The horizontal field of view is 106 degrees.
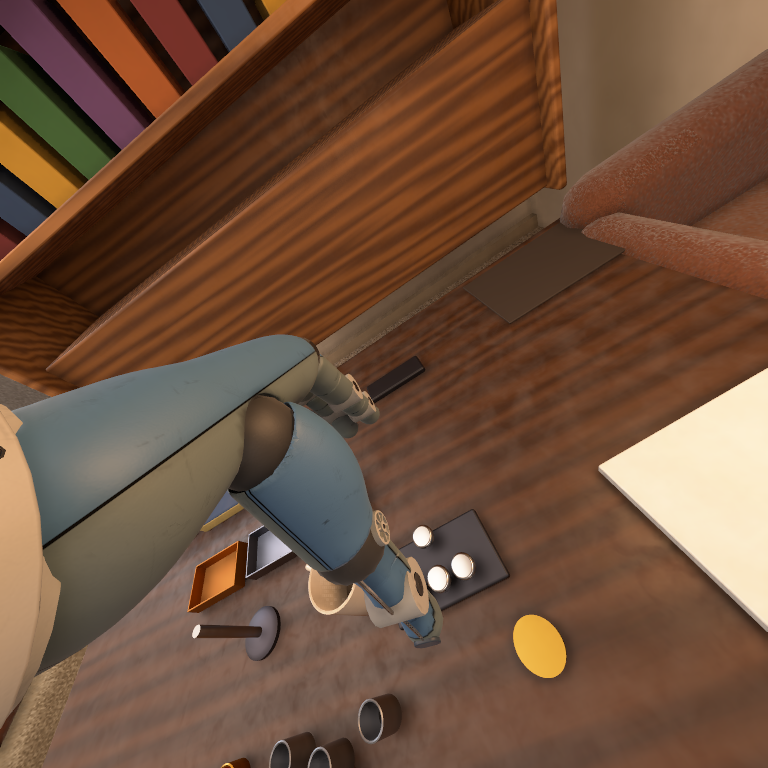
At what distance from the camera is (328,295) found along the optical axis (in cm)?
100.9

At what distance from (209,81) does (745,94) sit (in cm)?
120.7

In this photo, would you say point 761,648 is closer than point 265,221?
Yes

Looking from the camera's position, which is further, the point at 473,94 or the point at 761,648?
the point at 473,94

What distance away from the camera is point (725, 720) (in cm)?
26.6

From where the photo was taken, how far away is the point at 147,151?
28.36 inches

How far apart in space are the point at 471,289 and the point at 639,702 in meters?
0.788

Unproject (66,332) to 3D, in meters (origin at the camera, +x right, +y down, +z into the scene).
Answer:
(-1.142, -0.185, 1.032)

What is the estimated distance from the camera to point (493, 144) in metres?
0.865

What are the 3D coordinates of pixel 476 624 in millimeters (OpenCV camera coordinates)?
(126, 327, 391)

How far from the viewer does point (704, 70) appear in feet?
3.038

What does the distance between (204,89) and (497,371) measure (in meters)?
0.952

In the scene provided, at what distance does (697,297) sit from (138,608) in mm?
1389

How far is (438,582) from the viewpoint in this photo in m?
0.405

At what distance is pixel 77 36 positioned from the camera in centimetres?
72.3

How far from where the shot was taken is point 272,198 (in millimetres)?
797

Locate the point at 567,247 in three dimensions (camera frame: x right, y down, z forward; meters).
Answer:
(0.463, -0.344, 0.724)

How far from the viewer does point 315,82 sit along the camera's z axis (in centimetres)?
94.6

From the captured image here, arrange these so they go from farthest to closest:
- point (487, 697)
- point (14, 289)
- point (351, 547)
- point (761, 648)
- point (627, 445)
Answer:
point (14, 289) > point (627, 445) > point (487, 697) > point (761, 648) > point (351, 547)

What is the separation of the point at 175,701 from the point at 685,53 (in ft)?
7.240

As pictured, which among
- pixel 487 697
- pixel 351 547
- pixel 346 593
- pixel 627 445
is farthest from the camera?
pixel 346 593

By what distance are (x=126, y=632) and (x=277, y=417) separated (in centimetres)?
101.3

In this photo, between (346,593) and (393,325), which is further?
(393,325)
